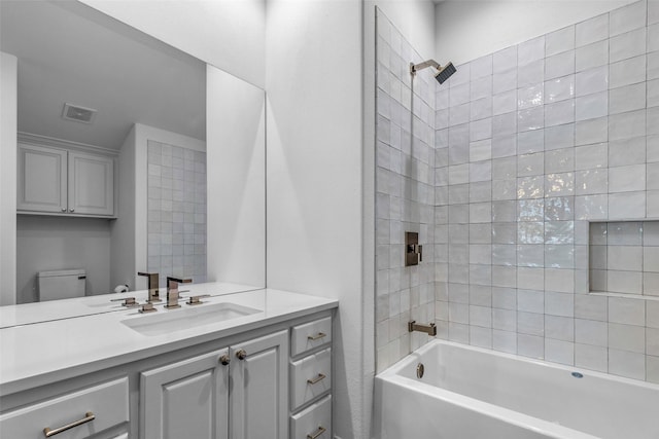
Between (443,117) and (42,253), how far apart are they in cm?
223

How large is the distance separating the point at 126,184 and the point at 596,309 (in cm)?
231

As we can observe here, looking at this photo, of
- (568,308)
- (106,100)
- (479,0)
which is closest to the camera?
(106,100)

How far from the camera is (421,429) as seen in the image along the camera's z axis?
1512 millimetres

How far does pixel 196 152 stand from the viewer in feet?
5.82

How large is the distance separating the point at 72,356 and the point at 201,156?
1.13 m

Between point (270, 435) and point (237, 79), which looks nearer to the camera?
point (270, 435)

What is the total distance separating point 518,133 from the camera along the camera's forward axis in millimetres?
1981

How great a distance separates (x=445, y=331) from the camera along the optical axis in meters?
2.24

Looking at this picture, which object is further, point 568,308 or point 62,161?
point 568,308

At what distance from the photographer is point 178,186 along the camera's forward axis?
66.8 inches

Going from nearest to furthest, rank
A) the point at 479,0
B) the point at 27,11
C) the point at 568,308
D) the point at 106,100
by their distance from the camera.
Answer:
1. the point at 27,11
2. the point at 106,100
3. the point at 568,308
4. the point at 479,0

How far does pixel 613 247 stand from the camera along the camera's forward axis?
5.68ft

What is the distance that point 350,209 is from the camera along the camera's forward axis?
5.38ft

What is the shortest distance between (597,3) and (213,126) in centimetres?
209

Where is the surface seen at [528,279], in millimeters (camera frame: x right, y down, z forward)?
(1118, 335, 1934)

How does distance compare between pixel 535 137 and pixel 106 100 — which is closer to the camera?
pixel 106 100

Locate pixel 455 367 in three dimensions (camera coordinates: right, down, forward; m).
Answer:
(0.77, 0.90, 2.10)

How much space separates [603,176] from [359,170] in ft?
4.03

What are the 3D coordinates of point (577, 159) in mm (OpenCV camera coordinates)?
(1290, -311, 1795)

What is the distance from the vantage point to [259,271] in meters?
2.02

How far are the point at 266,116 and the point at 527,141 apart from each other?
59.7 inches

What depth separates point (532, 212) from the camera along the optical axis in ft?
6.31
